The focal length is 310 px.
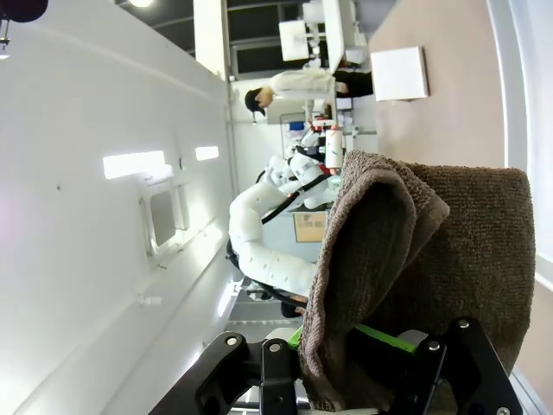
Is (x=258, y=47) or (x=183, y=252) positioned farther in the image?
(x=258, y=47)

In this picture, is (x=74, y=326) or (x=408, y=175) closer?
(x=408, y=175)

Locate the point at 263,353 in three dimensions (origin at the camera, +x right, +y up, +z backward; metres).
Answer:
(-0.003, -0.048, -0.105)

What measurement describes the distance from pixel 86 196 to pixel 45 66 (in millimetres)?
982

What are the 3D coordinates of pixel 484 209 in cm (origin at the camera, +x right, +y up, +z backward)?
(9.3, 0.3, -11.7)

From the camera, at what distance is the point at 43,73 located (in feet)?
4.85

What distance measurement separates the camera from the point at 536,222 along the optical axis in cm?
26.4

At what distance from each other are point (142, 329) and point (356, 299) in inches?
113.78

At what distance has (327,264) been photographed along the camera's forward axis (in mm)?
104

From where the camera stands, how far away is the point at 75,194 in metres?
1.87

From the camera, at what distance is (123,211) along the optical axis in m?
2.47

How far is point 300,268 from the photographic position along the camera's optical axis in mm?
936

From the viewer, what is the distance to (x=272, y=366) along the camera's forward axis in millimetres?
97

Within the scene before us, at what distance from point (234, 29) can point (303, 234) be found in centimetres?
461.2

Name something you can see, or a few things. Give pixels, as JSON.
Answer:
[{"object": "cloth", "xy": [414, 260]}]

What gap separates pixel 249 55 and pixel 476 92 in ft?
20.13

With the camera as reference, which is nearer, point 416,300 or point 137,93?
point 416,300

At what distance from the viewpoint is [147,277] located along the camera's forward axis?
9.038 ft
